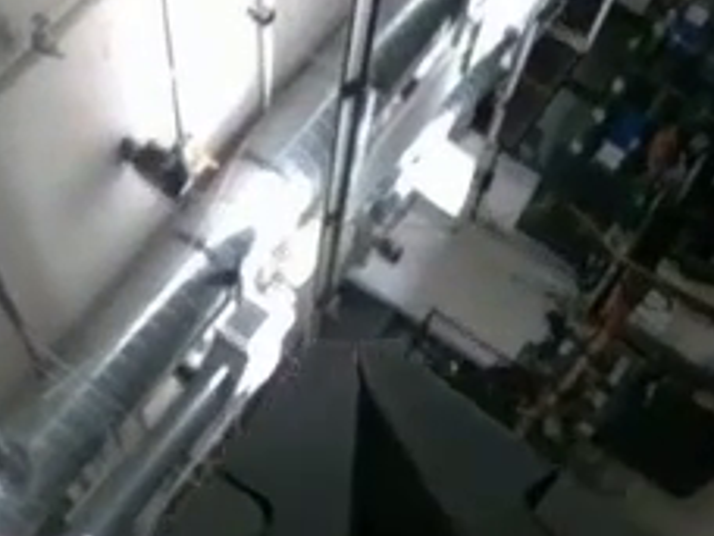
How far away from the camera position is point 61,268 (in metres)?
3.563

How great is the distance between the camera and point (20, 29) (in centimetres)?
274.6

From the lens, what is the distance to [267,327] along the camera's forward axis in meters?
4.413

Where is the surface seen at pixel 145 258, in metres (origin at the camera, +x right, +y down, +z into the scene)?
(-0.845, -0.039, 4.006)

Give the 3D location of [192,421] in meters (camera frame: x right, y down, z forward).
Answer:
(-0.684, 0.627, 4.203)

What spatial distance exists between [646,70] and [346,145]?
4.219ft

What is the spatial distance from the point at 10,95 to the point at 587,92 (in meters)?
2.515

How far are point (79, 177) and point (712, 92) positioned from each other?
257.6 centimetres

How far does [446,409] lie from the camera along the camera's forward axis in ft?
0.292

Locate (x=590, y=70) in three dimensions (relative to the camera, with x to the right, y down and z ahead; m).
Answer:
(0.981, -0.843, 4.384)

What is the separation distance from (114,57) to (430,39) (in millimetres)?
1629

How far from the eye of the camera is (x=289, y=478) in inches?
2.92

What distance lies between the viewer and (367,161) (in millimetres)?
4549

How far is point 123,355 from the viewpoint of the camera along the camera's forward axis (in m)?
3.831

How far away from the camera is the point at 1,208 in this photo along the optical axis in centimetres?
309.9

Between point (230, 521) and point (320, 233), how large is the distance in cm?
439.9

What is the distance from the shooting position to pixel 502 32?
445.9 cm
